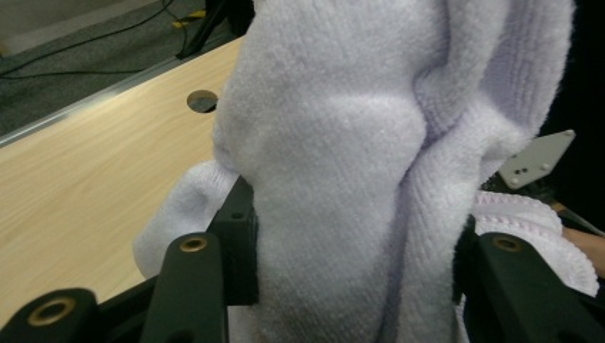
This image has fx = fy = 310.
camera depth of the thick cloth at (343, 165) = 68 mm.
camera-to-spot at pixel (190, 153) distance = 434 mm.
estimated depth of the spot at pixel (330, 325) = 77 mm.
camera range to the spot at pixel (29, 27) = 1300 mm.
the spot at pixel (271, 132) distance from viewpoint = 73 mm.
dist the spot at pixel (10, 230) to the thick cloth at (343, 165) = 428 mm.
the spot at pixel (451, 316) camera range = 70 mm.
